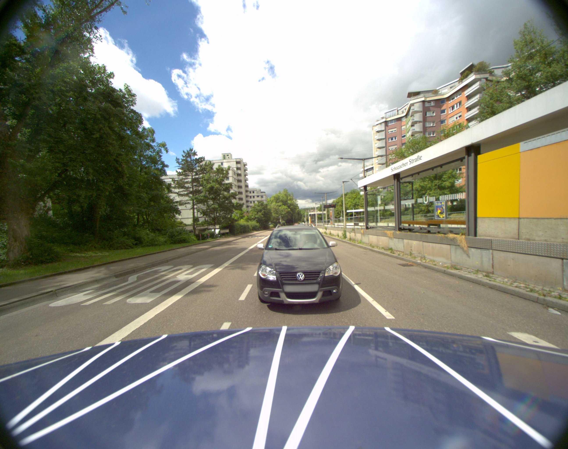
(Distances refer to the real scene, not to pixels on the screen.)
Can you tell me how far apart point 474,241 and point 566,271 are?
182 centimetres

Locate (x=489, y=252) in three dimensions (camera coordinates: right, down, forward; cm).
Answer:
(490, 62, 477)

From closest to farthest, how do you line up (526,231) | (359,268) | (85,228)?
(526,231) → (359,268) → (85,228)

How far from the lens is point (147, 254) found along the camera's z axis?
444 inches

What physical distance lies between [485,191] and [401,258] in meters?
3.73

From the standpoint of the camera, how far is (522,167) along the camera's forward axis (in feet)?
13.3

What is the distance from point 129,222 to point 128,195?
3404 millimetres

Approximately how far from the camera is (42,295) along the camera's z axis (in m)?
4.92

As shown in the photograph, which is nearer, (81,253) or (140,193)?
(81,253)

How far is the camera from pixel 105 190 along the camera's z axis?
1003cm

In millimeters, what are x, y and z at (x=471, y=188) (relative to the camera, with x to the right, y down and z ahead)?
(4859, -990, 5188)

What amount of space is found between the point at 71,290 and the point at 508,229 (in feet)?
35.1

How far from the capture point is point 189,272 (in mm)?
7393

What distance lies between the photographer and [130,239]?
16643 millimetres

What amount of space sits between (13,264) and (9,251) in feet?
1.86

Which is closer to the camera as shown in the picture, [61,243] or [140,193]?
[61,243]

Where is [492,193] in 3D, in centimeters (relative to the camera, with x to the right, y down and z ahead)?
(487, -79, 468)

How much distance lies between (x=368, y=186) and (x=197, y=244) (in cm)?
1358

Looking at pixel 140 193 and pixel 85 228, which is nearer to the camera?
pixel 85 228

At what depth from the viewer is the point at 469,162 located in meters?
5.21

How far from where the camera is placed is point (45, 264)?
26.6 feet

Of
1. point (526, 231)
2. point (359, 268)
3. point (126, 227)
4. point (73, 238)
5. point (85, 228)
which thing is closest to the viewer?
point (526, 231)

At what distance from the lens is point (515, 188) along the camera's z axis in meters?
4.21
